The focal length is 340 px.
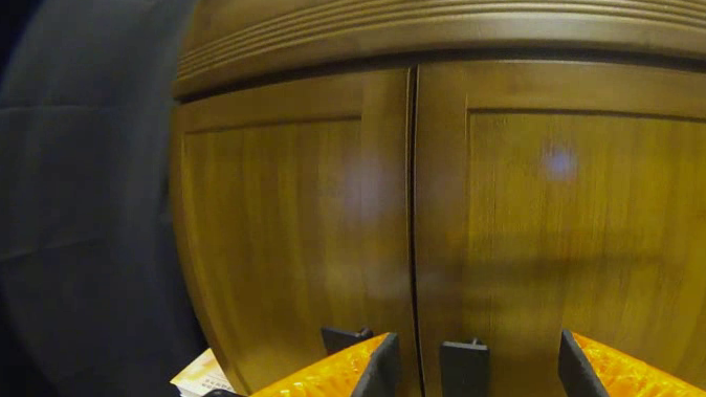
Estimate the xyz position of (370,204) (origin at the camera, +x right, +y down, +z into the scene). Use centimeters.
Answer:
(1.1, 0.5, 22.0)

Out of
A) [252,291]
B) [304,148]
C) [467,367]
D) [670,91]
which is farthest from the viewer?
[252,291]

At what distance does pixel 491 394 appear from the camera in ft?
0.655

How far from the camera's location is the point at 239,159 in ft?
0.914

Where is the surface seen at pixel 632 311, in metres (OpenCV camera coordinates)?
(0.160, 0.082, 0.141)

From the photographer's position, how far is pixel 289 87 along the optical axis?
0.802ft

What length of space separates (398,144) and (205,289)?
11.10 inches

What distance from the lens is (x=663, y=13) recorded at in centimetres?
10.6

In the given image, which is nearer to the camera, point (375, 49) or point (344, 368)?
point (344, 368)

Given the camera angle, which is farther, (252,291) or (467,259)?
(252,291)

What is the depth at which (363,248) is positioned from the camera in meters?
0.227

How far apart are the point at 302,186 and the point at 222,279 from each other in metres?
0.156

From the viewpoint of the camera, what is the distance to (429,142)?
19.4 centimetres

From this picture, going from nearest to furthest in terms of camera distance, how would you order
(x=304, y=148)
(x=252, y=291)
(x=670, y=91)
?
1. (x=670, y=91)
2. (x=304, y=148)
3. (x=252, y=291)

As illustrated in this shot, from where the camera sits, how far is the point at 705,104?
0.102 metres

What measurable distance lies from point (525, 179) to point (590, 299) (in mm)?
93

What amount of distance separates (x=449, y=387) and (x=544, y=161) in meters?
0.176

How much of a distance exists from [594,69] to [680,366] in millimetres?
241

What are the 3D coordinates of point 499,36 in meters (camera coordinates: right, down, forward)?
(0.078, -0.111, 0.165)

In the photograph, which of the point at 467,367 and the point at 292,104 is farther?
the point at 292,104

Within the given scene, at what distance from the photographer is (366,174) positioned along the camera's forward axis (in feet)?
0.717

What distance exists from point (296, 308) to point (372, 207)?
126mm

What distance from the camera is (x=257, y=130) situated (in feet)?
0.869
